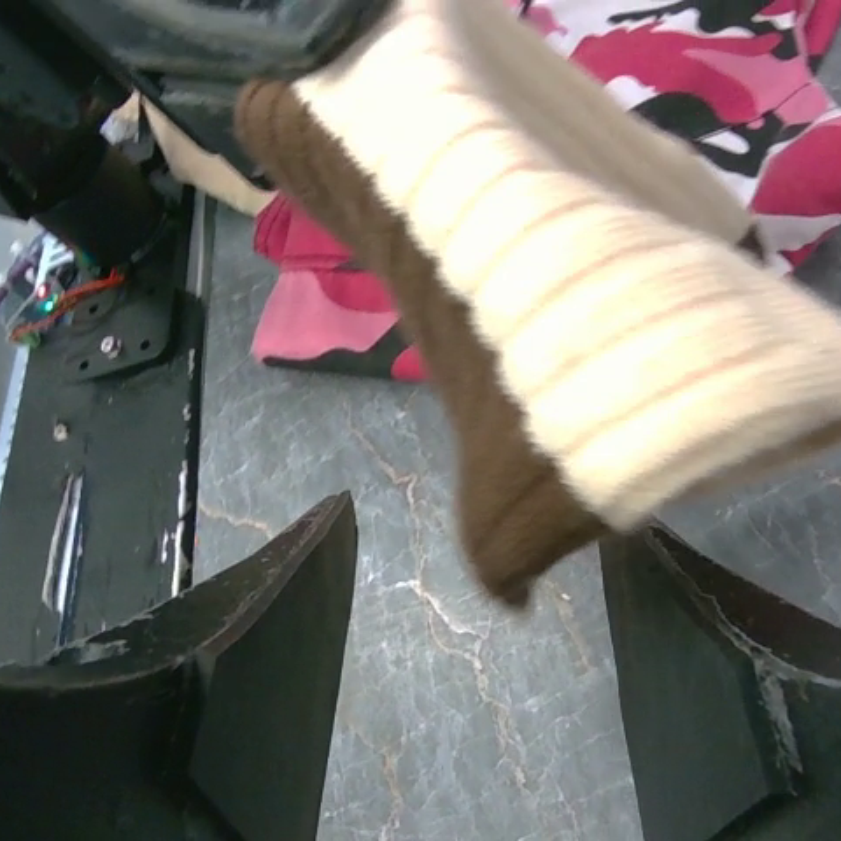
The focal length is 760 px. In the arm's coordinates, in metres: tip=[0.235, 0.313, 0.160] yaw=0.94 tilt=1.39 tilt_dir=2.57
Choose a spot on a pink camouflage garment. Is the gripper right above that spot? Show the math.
Pink camouflage garment: pixel (708, 62)
Going straight down, the gripper lands at: (593, 658)
Error right in the picture ≈ 0.077 m
Error up in the picture ≈ 0.254 m
Picture right, in the arm's axes = (cos(yaw), sin(yaw)) = (cos(0.94), sin(0.94)) = (0.590, 0.808)
Picture up, in the arm's axes = (-sin(yaw), cos(yaw)) = (-0.808, 0.590)
Move = error right × picture right + error up × picture up = 0.077 × (0.590, 0.808) + 0.254 × (-0.808, 0.590) = (-0.160, 0.212) m
Target = tip + move = (0.235, 0.313) + (-0.160, 0.212) = (0.075, 0.525) m
Distance to move = √((-0.160)² + 0.212²) = 0.266 m
Lined up (within 0.02 m)? 0.266 ≥ 0.02, so no
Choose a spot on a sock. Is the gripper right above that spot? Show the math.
Sock: pixel (650, 372)
Going straight down, the gripper lands at: (593, 658)
Error right in the picture ≈ 0.039 m
Error up in the picture ≈ -0.021 m, after correcting for the viewing angle (in raw pixels, the point is above the landing spot)
Picture right, in the arm's axes = (cos(yaw), sin(yaw)) = (cos(0.94), sin(0.94)) = (0.590, 0.808)
Picture up, in the arm's axes = (-sin(yaw), cos(yaw)) = (-0.808, 0.590)
Move = error right × picture right + error up × picture up = 0.039 × (0.590, 0.808) + (-0.021) × (-0.808, 0.590) = (0.040, 0.019) m
Target = tip + move = (0.235, 0.313) + (0.040, 0.019) = (0.275, 0.332) m
Distance to move = √(0.040² + 0.019²) = 0.044 m
Lined up (within 0.02 m)? 0.044 ≥ 0.02, so no
